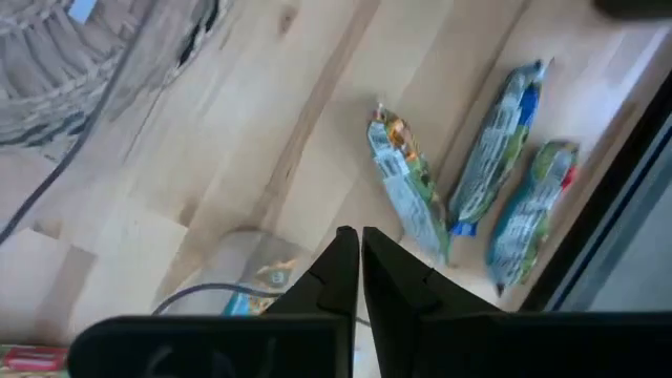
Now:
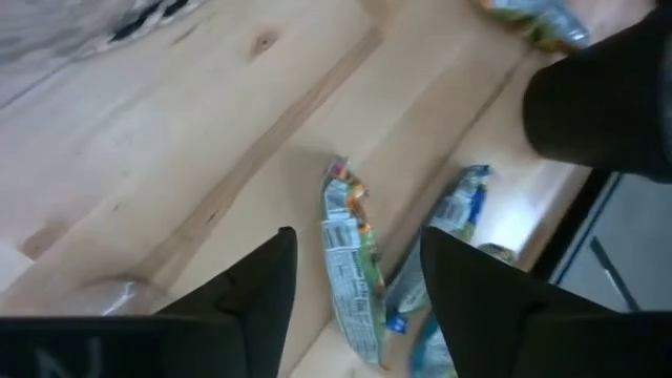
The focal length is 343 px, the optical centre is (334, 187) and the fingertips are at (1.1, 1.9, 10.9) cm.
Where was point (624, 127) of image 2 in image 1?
out of view
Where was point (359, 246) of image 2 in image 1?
[408, 172]
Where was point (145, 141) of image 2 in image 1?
[225, 129]
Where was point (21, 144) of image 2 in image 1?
[155, 155]
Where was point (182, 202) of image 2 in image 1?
[263, 167]
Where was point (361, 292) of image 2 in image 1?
[420, 208]
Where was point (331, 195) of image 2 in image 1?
[374, 136]
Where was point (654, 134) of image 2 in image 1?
out of view
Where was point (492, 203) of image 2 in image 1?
[557, 94]
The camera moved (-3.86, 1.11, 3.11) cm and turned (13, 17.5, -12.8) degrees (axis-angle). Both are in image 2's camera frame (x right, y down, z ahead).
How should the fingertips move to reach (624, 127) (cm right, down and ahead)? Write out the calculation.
In image 1: out of view, so can't triangulate
Depth by eye ≈ 21.0 cm
Right of the camera ≈ 18.0 cm
Down from the camera ≈ -3.7 cm
From the fingertips = (right, down, depth) - fingertips = (18.0, -3.7, 21.0) - (1.1, 1.9, 10.9) = (16.9, -5.6, 10.1) cm
Between the fingers? no
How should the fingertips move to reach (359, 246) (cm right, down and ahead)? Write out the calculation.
In image 1: (408, 172)
Lens distortion: small
Without the rotation = (408, 172) rotated by (-13, -17.5, 12.8) degrees = (296, 255)
Disparity in x = 296 - 359 = -63 px
Pixels from centre = 296 - 334 = -38 px
Depth = (focal length * move right - pixels from centre * move ahead) / disparity = (343 * (-3.86) - (-38) * 3.11) / (-63) = (-1323.98 - (-118.18)) / (-63) = -1205.8 / (-63) = 19.1 cm
Right of the camera = (x - centre x) * depth / focal length = (359 - 334) * 19.1 / 343 = 1.4 cm
Down from the camera = (y - centre y) * depth / focal length = (246 - 187) * 19.1 / 343 = 3.3 cm
From the fingertips = (right, down, depth) - fingertips = (1.4, 3.3, 19.1) - (1.1, 1.9, 10.9) = (0.3, 1.4, 8.2) cm
Between the fingers? no
